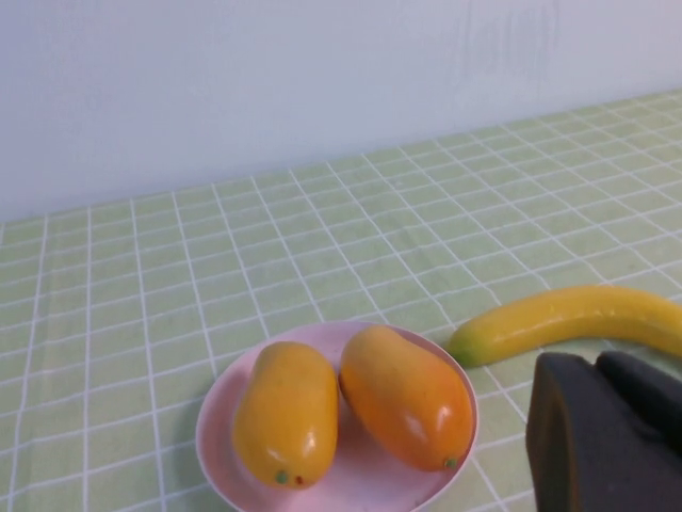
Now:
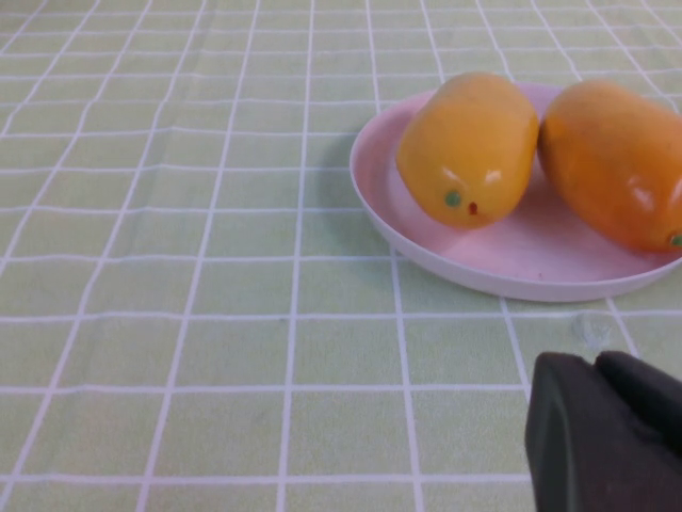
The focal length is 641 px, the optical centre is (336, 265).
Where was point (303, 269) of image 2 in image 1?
out of view
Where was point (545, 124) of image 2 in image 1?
[341, 375]
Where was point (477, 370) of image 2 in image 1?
out of view
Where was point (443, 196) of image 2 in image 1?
[274, 477]
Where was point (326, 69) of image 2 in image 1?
[162, 334]
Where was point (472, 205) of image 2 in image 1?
[297, 477]
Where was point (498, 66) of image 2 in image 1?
[304, 296]
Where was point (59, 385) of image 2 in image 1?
out of view
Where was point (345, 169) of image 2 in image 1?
[195, 440]
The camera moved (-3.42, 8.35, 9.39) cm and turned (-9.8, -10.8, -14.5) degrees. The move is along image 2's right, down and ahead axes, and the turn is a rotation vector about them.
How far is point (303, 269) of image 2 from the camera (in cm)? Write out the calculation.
Same point in image 1: out of view, so can't triangulate
Depth ~ 31.8 cm
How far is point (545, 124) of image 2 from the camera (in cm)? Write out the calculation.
Same point in image 1: (341, 375)
Lens distortion: small
Corrected for the turn = (341, 375) rotated by (9.8, 10.8, 14.5) degrees = (447, 279)
Parallax in y = 279 - 124 = 155 px
Pixels from centre = 279 - 265 = 14 px
Depth = (focal length * move down - pixels from centre * move ahead) / parallax = (641 * 8.35 - 14 * 9.39) / 155 = (5352.35 - 131.46) / 155 = 5220.89 / 155 = 33.7 cm
